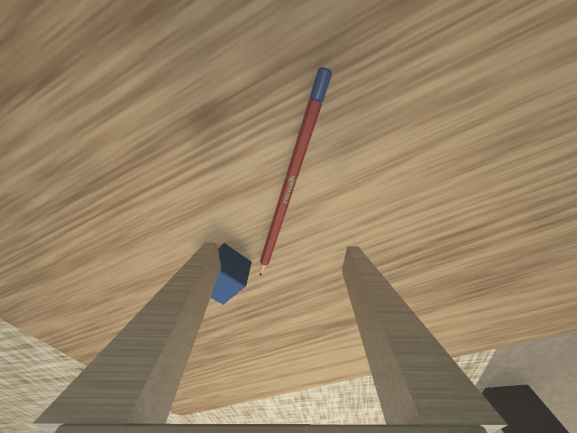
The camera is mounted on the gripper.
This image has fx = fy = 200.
**Question:** How far does the spot at (x=545, y=136) lie from the point of view of this shot?
a. 8.3 centimeters
b. 11.9 centimeters
c. 5.8 centimeters
**Answer:** b

**Question:** From this vantage point, how far off is the spot at (x=180, y=135)?
a. 7.5 centimeters
b. 18.7 centimeters
c. 29.5 centimeters
d. 11.8 centimeters
**Answer:** d

**Question:** Under 20 centimeters from the camera, the cube @ (x=230, y=274)?
a. Yes
b. No
**Answer:** a

**Question:** What's the distance from my viewpoint to the spot at (x=41, y=237)?
a. 15.3 centimeters
b. 7.7 centimeters
**Answer:** a

**Question:** Find the depth of the pencil @ (x=297, y=161).
a. 11.9 centimeters
b. 6.0 centimeters
**Answer:** a

